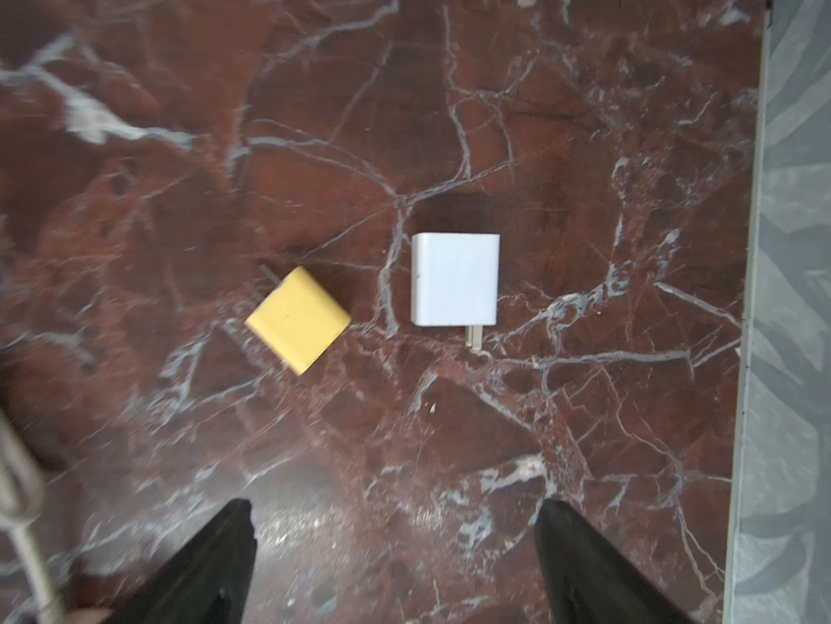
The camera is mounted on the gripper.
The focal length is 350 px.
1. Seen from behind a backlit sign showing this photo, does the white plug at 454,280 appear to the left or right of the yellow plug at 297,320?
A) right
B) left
B) left
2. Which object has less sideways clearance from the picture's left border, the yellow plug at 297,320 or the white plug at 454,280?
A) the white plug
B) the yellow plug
B) the yellow plug
